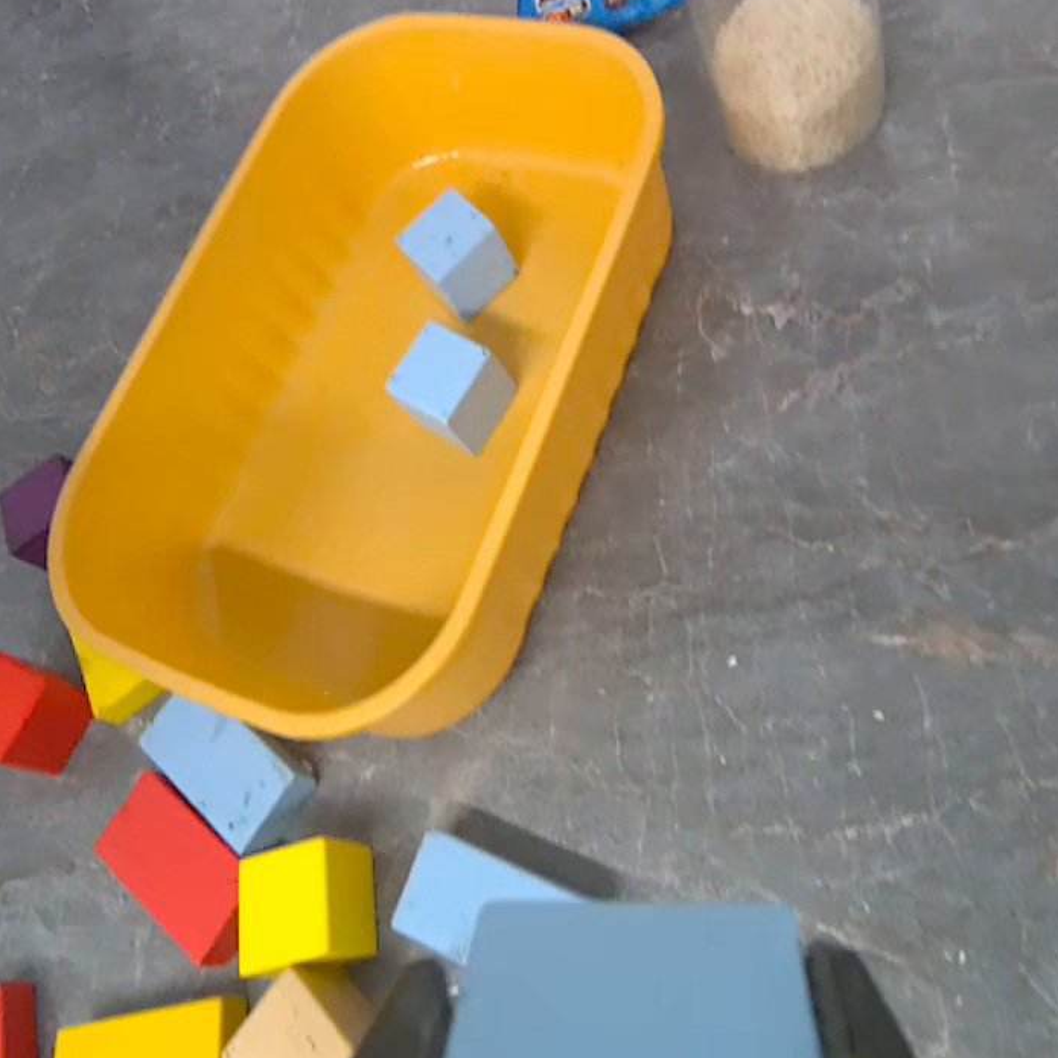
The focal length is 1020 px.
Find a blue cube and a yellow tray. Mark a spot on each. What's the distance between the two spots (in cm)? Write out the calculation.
Blue cube: pixel (455, 245), depth: about 38.4 cm
Yellow tray: pixel (303, 562), depth: about 38.1 cm
Offset in the image plane: about 12.4 cm
Depth offset = 38.4 - 38.1 = 0.3 cm
Straight-line distance = sqrt(offset in the image plane^2 + depth offset^2) = sqrt(12.4^2 + 0.3^2) = 12.4 cm
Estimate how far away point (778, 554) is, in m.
0.334
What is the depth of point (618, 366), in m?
0.361
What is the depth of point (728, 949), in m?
0.089
